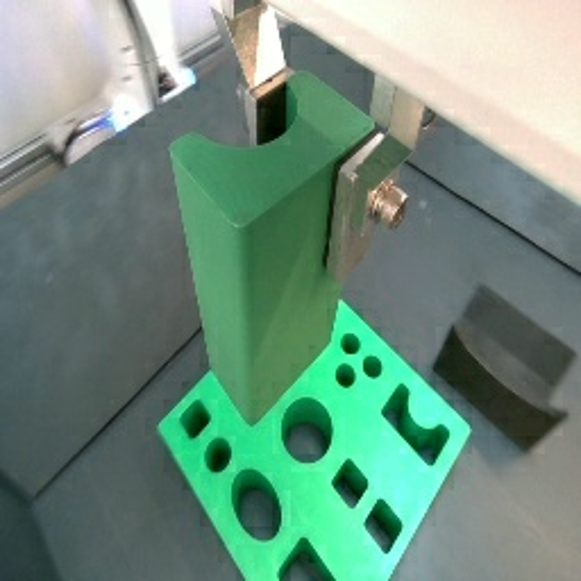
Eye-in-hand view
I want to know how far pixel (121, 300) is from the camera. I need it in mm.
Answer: 511
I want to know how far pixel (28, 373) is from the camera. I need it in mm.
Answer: 461
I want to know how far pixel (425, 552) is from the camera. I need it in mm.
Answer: 351
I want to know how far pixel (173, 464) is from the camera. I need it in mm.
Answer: 400
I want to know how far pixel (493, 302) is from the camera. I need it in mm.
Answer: 450
